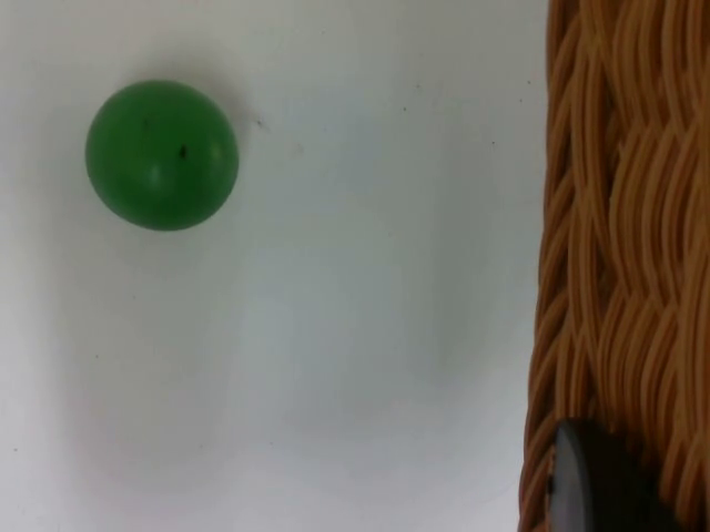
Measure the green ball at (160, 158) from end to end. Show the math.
True size ≈ 4.3 cm
Edges: (130, 220), (195, 90)
Size in pixels = √((195 - 130)² + (220 - 90)²) = 145 px
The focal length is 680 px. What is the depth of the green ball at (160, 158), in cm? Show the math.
Distance from the camera = focal length × true size / size in pixels = 680 × 4.3 / 145 = 20.2 cm
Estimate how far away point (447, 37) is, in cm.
27.4
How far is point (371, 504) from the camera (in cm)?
29.4
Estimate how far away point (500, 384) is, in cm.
32.1
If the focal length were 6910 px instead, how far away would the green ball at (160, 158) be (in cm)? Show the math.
Distance from the camera = focal length × true size / size in pixels = 6910 × 4.3 / 145 = 204.9 cm
